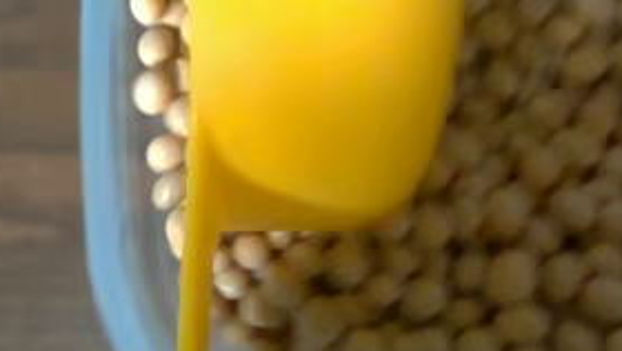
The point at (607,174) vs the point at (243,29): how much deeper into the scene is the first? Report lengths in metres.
0.030 m.
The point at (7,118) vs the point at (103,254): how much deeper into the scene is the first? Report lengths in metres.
0.091 m.
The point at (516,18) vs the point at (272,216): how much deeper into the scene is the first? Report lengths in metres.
0.029 m.
